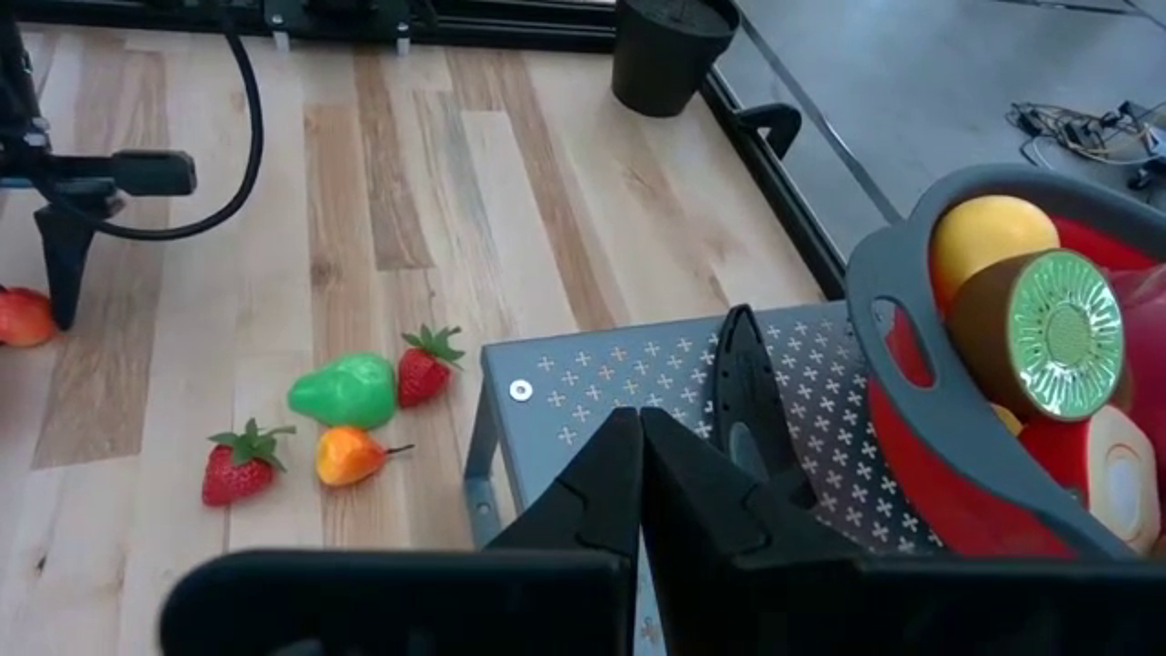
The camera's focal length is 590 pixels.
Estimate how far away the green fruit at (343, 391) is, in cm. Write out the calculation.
True size ≈ 6.0 cm
Edge pixels: (290, 391), (394, 391)
Apparent size = 394 - 290 = 104 px
Depth = focal length * true size / apparent size = 590 * 6.0 / 104 = 34.0 cm
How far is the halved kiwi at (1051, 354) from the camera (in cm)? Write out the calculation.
True size ≈ 5.0 cm
Edge pixels: (1005, 261), (1083, 417)
Apparent size = sqrt((1083 - 1005)^2 + (417 - 261)^2) = 174 px
Depth = focal length * true size / apparent size = 590 * 5.0 / 174 = 17.0 cm
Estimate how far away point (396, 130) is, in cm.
50.6
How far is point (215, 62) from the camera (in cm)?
50.5
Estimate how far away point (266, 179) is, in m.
0.442
